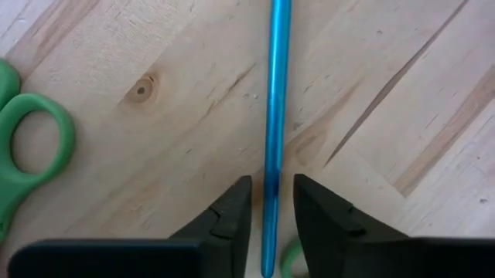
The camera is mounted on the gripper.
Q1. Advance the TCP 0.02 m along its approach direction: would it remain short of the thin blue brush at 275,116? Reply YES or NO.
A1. NO

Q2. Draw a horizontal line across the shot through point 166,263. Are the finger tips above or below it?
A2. above

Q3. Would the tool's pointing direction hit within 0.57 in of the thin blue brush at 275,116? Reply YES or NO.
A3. NO

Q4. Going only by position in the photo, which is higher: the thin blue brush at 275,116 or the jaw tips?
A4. the thin blue brush at 275,116

